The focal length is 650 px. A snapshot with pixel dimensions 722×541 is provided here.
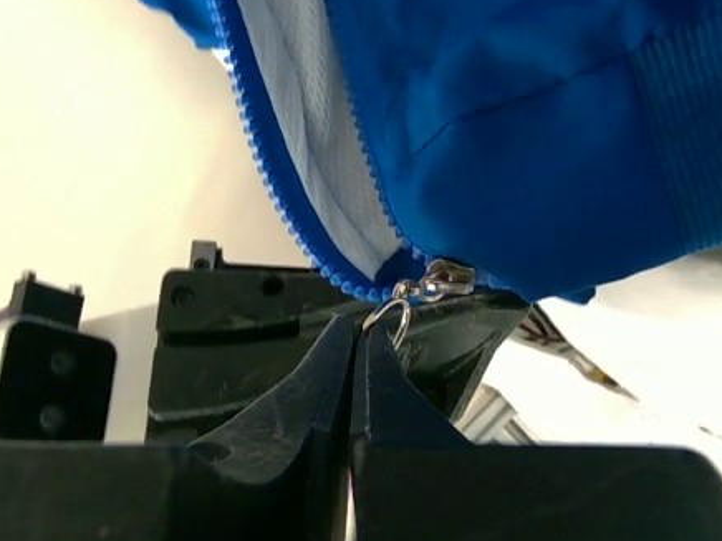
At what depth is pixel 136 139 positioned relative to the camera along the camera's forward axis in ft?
2.303

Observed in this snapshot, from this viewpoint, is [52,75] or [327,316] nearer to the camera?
[327,316]

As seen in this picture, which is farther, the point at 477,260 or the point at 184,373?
the point at 184,373

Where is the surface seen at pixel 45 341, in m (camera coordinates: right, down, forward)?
(-0.105, 0.024, 0.221)

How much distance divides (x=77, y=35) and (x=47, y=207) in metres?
0.183

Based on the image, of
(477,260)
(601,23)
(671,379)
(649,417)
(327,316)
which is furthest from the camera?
(649,417)

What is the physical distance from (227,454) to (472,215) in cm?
9.3

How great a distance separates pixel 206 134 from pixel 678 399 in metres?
0.551

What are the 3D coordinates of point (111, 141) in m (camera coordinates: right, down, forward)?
(-0.265, -0.138, 0.696)

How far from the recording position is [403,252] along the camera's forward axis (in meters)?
0.176

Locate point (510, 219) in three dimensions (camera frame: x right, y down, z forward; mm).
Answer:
(35, -12, 149)

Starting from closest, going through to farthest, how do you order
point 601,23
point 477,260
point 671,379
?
point 601,23 → point 477,260 → point 671,379

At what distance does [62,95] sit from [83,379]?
54.7cm

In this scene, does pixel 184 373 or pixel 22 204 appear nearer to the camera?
pixel 184 373

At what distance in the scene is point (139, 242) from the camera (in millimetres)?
713

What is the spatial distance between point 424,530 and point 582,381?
485mm

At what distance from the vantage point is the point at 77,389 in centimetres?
22.6

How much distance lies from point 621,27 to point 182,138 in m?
0.640

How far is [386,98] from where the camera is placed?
15.8 cm

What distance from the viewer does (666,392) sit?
357 millimetres

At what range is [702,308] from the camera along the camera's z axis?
0.820 ft

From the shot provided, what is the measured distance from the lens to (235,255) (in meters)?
0.740

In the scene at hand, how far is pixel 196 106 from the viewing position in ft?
2.340
